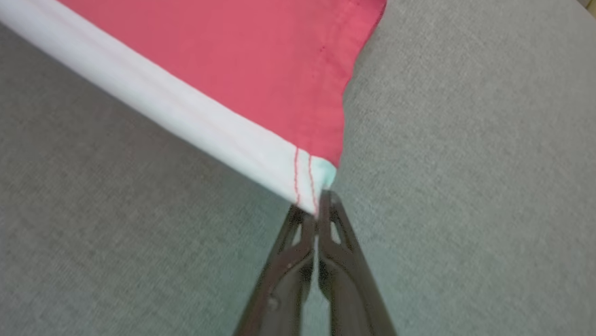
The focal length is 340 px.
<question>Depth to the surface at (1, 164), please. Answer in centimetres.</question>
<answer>Maybe 13.6 cm.</answer>
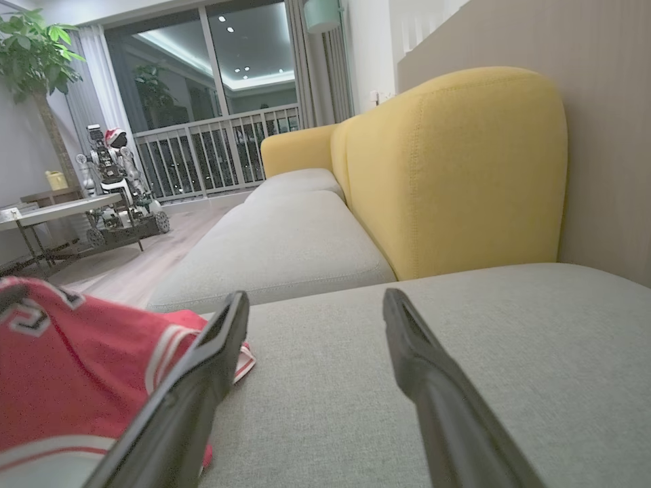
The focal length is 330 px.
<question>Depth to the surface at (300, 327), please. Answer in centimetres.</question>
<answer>Maybe 41.5 cm.</answer>
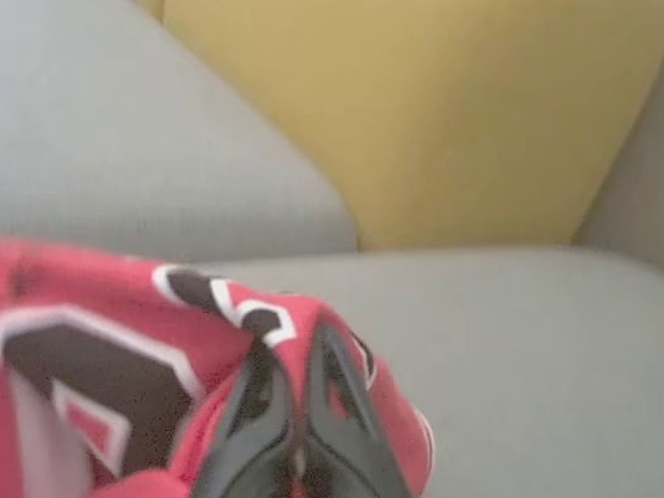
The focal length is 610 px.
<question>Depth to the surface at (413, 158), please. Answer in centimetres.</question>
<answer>Maybe 67.7 cm.</answer>
